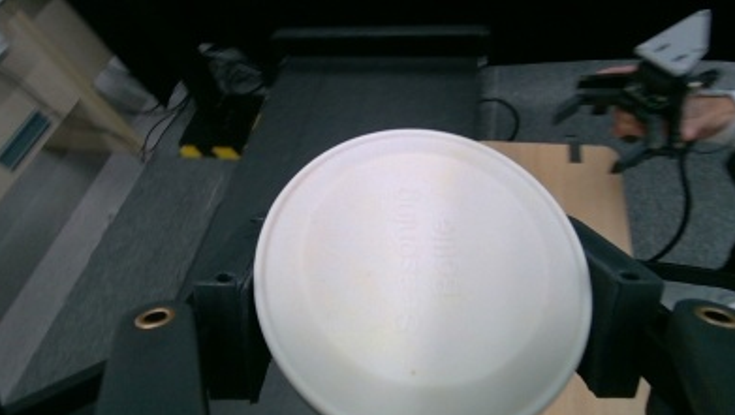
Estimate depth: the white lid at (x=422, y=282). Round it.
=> 8 centimeters
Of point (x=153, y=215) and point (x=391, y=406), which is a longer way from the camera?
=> point (x=153, y=215)
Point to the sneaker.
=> not in frame
